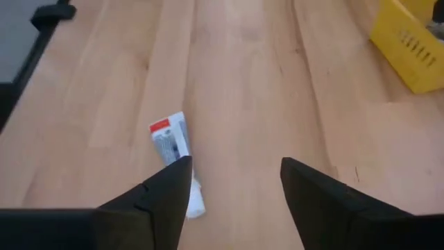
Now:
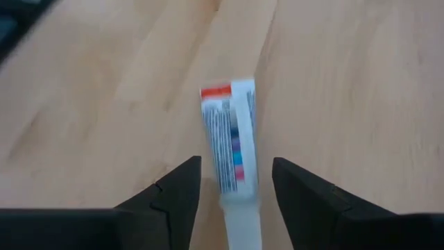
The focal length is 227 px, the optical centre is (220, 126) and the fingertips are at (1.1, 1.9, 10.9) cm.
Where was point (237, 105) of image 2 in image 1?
[174, 130]
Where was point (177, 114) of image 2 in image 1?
[136, 147]
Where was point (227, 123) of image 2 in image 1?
[170, 143]
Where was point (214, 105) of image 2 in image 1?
[159, 134]
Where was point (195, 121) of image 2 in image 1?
[149, 148]
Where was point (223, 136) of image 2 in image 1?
[169, 152]
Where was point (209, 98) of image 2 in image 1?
[156, 130]
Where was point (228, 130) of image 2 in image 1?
[171, 148]
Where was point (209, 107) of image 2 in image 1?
[157, 136]
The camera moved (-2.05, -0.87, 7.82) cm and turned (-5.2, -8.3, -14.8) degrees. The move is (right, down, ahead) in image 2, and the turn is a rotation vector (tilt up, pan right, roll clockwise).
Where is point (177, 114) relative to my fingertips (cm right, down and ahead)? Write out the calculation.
Match in image 1: (136, 147)
Lens distortion: small
Corrected for the turn = (136, 147) rotated by (5.2, 8.3, 14.8) degrees = (172, 109)
Disparity in x = 172 − 177 = -5 px, too small to triangulate
Depth ≈ 15.0 cm
Right of the camera = (x − centre x) × depth / focal length = (177 − 220) × 15.0 / 227 = -2.8 cm
Down from the camera = (y − centre y) × depth / focal length = (114 − 126) × 15.0 / 227 = -0.8 cm
Offset = (right, down, depth) − fingertips = (-2.8, -0.8, 15.0) − (1.1, 1.9, 10.9) = (-3.9, -2.7, 4.1) cm
Would the fingertips close on that exact spot? no
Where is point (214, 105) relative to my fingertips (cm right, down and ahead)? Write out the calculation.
Match in image 1: (159, 134)
Lens distortion: small
Corrected for the turn = (159, 134) rotated by (5.2, 8.3, 14.8) degrees = (195, 102)
Disparity in x = 195 − 214 = -19 px
Pixels from centre = 195 − 220 = -25 px
Depth = (focal length × move right − pixels from centre × move ahead) / disparity = (227 × (-2.05) − (-25) × 7.82) / (-19) = (-465.35 − (-195.5)) / (-19) = -269.85 / (-19) = 14.2 cm
Right of the camera = (x − centre x) × depth / focal length = (214 − 220) × 14.2 / 227 = -0.4 cm
Down from the camera = (y − centre y) × depth / focal length = (105 − 126) × 14.2 / 227 = -1.3 cm
Offset = (right, down, depth) − fingertips = (-0.4, -1.3, 14.2) − (1.1, 1.9, 10.9) = (-1.5, -3.2, 3.3) cm
Would the fingertips close on that exact spot? no
